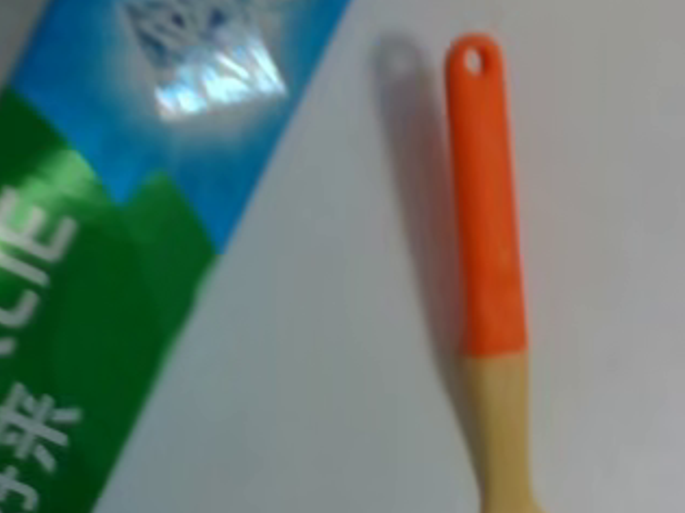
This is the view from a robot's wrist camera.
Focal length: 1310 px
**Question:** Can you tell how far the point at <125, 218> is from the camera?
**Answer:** 0.255 m.

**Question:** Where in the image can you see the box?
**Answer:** <68, 251>

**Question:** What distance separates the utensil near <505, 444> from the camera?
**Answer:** 0.311 m.

